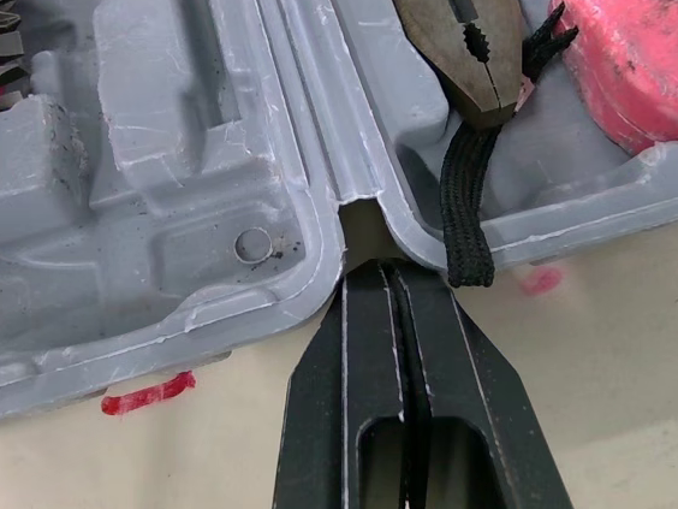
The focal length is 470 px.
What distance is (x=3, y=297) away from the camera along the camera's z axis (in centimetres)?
10.3

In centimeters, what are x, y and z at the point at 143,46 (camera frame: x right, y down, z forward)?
(-4.4, -4.7, 10.6)

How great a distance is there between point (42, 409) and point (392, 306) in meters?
0.065

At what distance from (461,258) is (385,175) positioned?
22mm

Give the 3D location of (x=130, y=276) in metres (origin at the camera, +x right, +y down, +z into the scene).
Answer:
(-0.046, 0.005, 0.103)

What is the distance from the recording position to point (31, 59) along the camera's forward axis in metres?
0.116

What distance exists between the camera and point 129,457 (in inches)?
4.09

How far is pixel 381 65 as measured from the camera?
10.1 centimetres

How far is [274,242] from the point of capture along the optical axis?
4.08 inches

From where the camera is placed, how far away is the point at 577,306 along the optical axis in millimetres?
110

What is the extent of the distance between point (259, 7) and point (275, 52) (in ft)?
0.045

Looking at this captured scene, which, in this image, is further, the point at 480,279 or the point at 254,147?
the point at 254,147

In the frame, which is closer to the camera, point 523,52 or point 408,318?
point 408,318

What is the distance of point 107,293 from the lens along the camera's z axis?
0.103m

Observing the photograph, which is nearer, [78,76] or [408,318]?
[408,318]

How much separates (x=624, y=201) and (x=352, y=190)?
0.163ft

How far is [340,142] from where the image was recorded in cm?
9.1

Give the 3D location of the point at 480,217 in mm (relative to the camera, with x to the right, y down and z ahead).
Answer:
(31, -8, 103)

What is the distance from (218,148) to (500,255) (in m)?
0.065

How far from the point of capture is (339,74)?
96 millimetres

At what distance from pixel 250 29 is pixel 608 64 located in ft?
0.255
